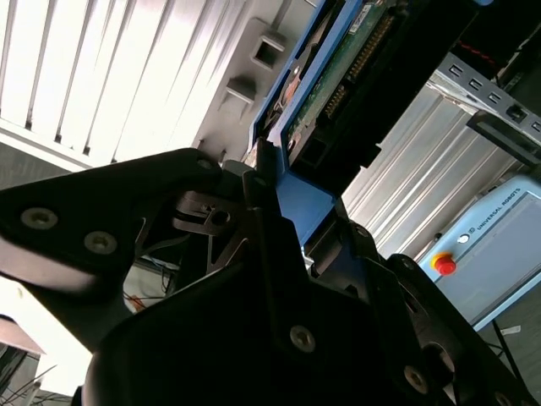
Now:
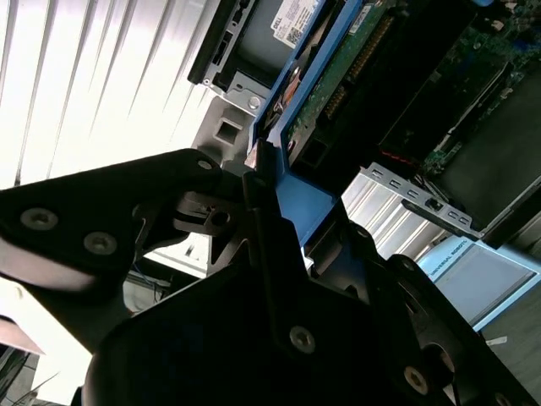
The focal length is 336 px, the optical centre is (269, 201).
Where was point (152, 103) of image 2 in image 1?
[181, 27]
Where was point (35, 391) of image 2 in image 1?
[37, 380]
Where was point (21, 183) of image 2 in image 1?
[33, 123]
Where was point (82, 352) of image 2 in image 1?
on the gripper
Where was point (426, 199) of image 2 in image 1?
[508, 106]
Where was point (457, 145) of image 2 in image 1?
[516, 76]
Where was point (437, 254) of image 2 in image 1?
[486, 204]
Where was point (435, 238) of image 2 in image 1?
[481, 190]
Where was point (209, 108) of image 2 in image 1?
[244, 32]
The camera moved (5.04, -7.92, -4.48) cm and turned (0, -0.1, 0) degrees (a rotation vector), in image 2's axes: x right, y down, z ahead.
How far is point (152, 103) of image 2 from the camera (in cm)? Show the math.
Match in image 1: (181, 27)
Lens distortion: small
Without the rotation = (181, 27) rotated by (0, 0.1, 0) degrees = (182, 27)
Shift in y = 27 - 103 = -76 px
Pixels from centre = 27 - 201 = -174 px
Depth = (focal length * move down - pixels from centre * move ahead) / shift = (336 * (-7.92) - (-174) * (-4.48)) / (-76) = (-2661.12 - 779.52) / (-76) = -3440.64 / (-76) = 45.3 cm
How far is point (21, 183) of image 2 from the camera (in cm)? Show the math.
Match in image 1: (33, 123)
Lens distortion: small
Without the rotation = (33, 123) rotated by (0, 0.1, 0) degrees = (34, 123)
Shift in y = 123 - 183 = -60 px
Pixels from centre = 123 - 201 = -78 px
Depth = (focal length * move down - pixels from centre * move ahead) / shift = (336 * (-7.92) - (-78) * (-4.48)) / (-60) = (-2661.12 - 349.44) / (-60) = -3010.56 / (-60) = 50.2 cm
